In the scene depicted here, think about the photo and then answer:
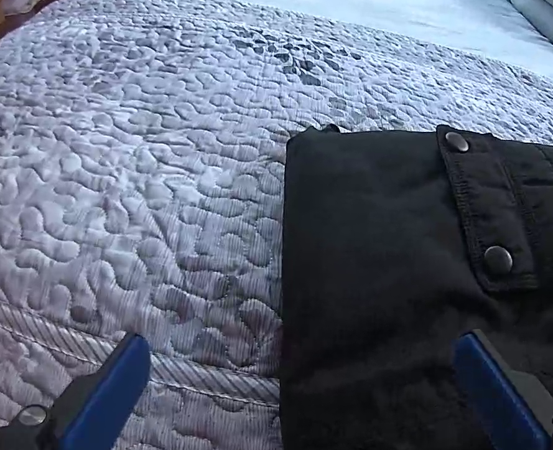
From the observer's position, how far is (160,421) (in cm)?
17.8

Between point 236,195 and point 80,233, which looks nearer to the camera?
point 80,233

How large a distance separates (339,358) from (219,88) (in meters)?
0.31

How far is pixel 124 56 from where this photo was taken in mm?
417

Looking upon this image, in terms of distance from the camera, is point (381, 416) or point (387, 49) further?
point (387, 49)

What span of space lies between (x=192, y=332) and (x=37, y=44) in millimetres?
492

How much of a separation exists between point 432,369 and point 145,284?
0.17 meters

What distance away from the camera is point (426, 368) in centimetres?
16.0

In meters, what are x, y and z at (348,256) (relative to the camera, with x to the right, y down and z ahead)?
(0.038, 0.017, 0.201)

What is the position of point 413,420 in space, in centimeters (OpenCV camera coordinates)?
(6.0, 8.7, 14.6)

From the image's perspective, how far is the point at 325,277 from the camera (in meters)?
0.20

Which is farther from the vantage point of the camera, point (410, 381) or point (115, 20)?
point (115, 20)

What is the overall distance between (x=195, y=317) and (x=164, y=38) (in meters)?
0.41

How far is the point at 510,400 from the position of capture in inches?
2.95

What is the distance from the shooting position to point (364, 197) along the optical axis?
227mm

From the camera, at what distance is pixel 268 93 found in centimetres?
39.0

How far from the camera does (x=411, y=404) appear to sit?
0.496 feet

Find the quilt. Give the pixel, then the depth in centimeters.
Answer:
(86, 174), 27.2 centimeters
